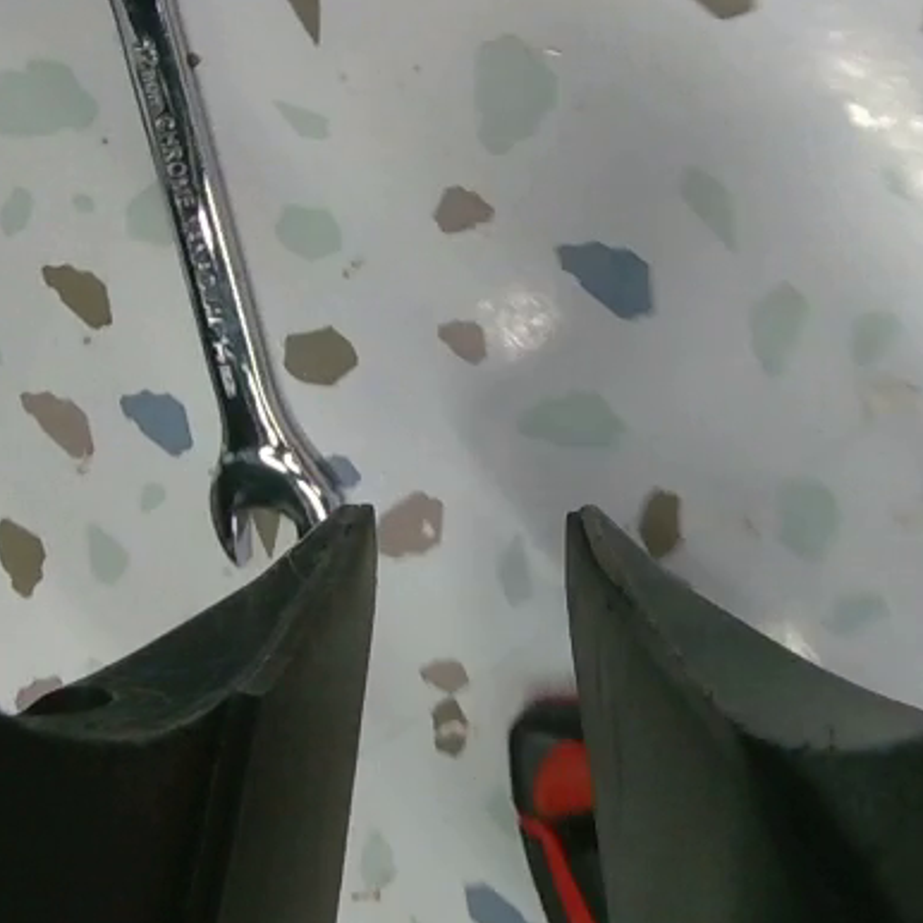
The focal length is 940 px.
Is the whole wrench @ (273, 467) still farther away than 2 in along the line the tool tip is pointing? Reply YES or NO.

NO

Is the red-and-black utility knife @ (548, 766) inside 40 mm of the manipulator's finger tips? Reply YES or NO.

NO

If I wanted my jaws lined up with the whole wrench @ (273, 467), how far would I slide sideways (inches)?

1.6 in left

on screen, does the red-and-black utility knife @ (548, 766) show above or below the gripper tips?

below

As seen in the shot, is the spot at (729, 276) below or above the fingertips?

above

